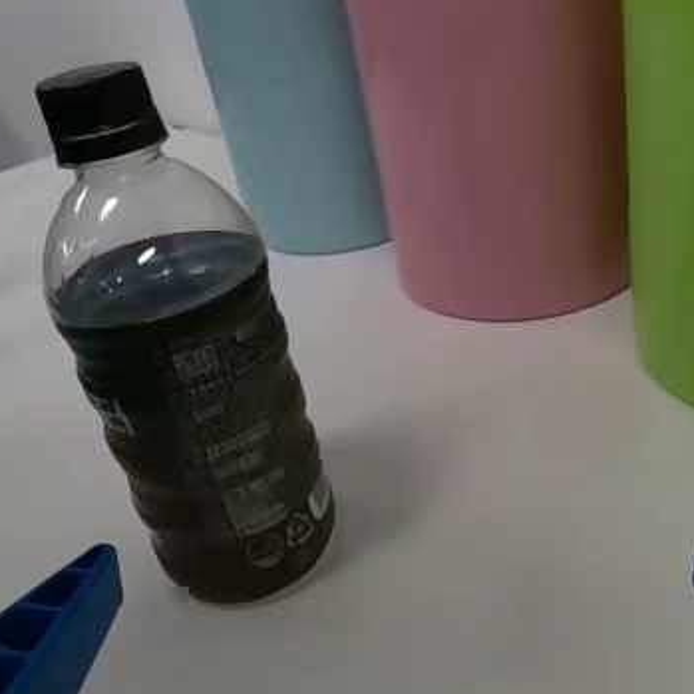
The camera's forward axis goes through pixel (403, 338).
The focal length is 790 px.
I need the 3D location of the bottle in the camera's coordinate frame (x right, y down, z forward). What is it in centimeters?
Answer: (-6.9, -1.0, 22.7)
